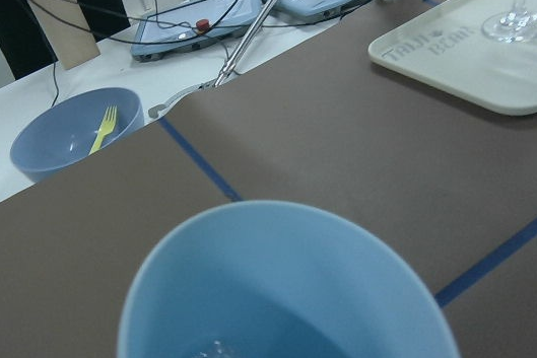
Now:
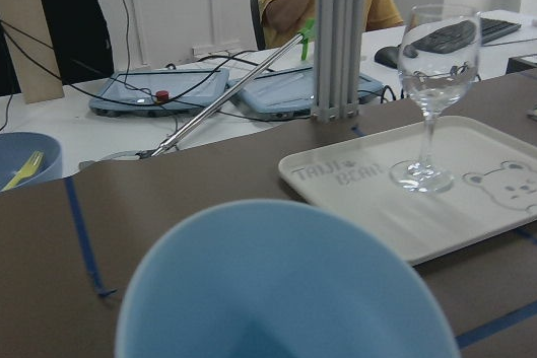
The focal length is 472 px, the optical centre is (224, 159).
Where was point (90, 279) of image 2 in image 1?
[233, 198]
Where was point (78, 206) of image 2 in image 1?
[185, 140]
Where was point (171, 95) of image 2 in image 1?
[210, 23]
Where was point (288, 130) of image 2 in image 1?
[357, 19]
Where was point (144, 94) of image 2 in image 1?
[183, 29]
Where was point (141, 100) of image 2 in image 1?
[182, 36]
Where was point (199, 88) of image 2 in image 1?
[235, 9]
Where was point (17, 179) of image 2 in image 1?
[101, 137]
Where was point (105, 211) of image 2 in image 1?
[213, 138]
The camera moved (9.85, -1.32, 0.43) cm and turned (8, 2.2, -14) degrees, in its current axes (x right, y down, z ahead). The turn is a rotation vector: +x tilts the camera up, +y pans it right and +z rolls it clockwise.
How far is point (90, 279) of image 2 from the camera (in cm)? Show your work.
In image 1: (233, 198)
Lens distortion: small
With the camera's turn undone = (233, 198) rotated by (-8, -2.2, 14) degrees = (197, 264)
Shift in x = 197 − 90 = 107 px
Pixels from centre = 197 − 224 = -27 px
Depth = (focal length × move right − pixels from centre × move ahead) ÷ shift = (472 × 9.85 − (-27) × 0.43) ÷ 107 = (4649.2 − (-11.61)) ÷ 107 = 4660.81 ÷ 107 = 43.6 cm
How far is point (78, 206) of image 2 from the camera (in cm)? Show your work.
In image 1: (185, 140)
Lens distortion: small
With the camera's turn undone = (185, 140) rotated by (-8, -2.2, 14) degrees = (164, 194)
Shift in x = 164 − 78 = 86 px
Pixels from centre = 164 − 224 = -60 px
Depth = (focal length × move right − pixels from centre × move ahead) ÷ shift = (472 × 9.85 − (-60) × 0.43) ÷ 86 = (4649.2 − (-25.8)) ÷ 86 = 4675 ÷ 86 = 54.4 cm
